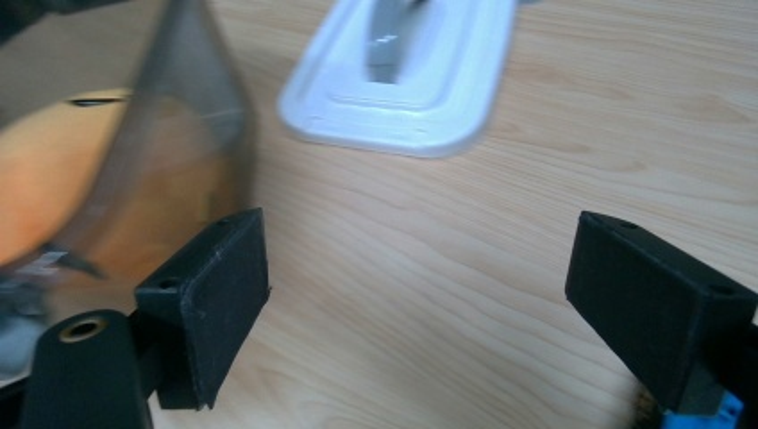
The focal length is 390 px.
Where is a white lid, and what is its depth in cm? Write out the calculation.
Location: (403, 81)
Edge pixels: (290, 78), (499, 78)
Size in pixels = 499 - 290 = 209 px
True size: about 17.3 cm
Depth = focal length * true size / size in pixels = 390 * 17.3 / 209 = 32.3 cm
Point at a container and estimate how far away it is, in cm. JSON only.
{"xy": [134, 161], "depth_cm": 14.4}
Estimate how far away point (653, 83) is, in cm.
27.9
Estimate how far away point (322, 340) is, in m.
0.22
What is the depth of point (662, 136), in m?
0.25
